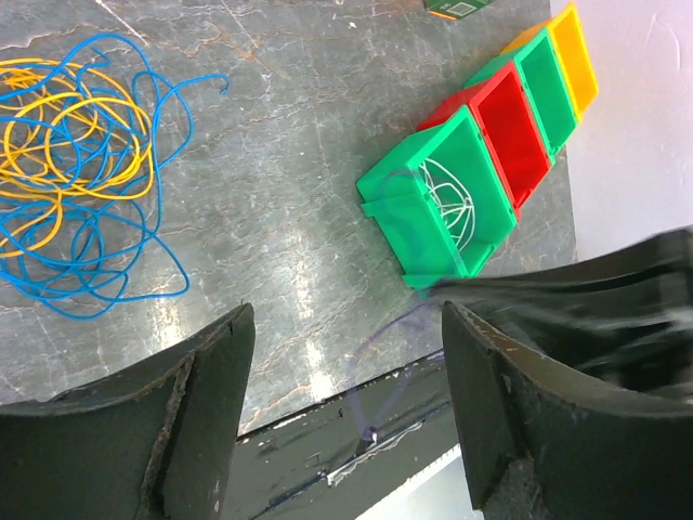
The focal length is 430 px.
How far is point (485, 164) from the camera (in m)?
0.426
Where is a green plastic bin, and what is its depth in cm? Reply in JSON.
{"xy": [395, 194], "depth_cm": 37.5}
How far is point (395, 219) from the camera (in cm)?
40.0
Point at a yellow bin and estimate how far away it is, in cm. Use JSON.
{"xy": [564, 26], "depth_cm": 60.7}
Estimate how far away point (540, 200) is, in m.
0.676
